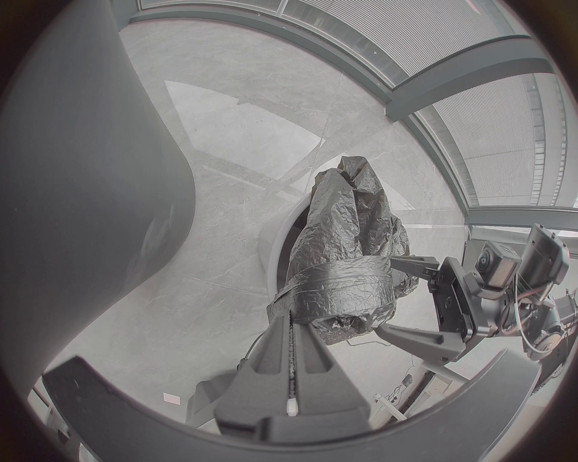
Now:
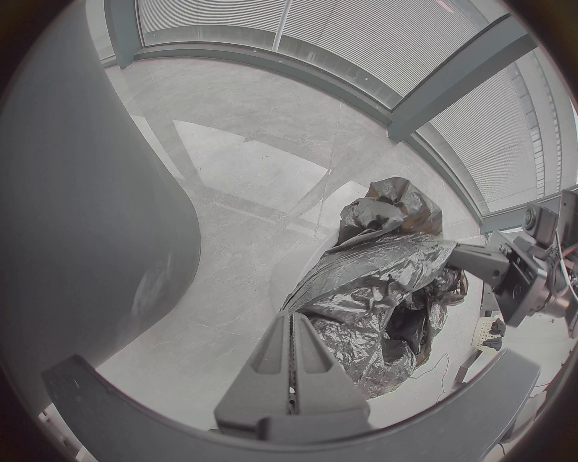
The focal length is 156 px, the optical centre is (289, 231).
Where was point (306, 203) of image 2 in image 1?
[296, 168]
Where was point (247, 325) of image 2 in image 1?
[236, 278]
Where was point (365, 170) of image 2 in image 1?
[357, 144]
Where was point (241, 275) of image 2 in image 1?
[232, 232]
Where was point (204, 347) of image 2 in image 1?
[196, 300]
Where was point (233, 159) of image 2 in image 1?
[228, 122]
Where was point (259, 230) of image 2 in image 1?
[251, 191]
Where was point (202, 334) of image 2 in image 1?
[194, 287]
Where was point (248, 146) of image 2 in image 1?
[244, 109]
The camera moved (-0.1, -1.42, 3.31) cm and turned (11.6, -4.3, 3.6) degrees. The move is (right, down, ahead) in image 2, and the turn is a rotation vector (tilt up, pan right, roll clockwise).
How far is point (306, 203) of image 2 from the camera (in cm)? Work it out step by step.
In image 1: (296, 168)
Lens distortion: small
Corrected for the turn = (296, 168) rotated by (-11.6, 4.3, -3.6) degrees = (304, 202)
Shift in x = 304 - 306 = -2 px, too small to triangulate
Depth by eye ≈ 40.8 cm
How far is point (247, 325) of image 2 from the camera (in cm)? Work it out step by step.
In image 1: (236, 278)
Lens distortion: too large to triangulate
Depth by eye ≈ 32.0 cm
